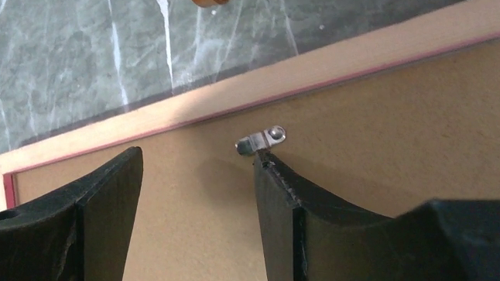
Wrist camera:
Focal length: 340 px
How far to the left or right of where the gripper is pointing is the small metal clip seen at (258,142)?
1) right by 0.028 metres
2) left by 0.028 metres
1
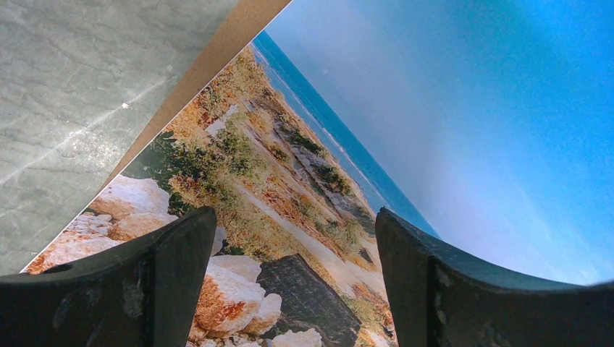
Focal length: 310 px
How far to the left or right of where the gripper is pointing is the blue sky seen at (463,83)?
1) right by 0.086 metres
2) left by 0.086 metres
1
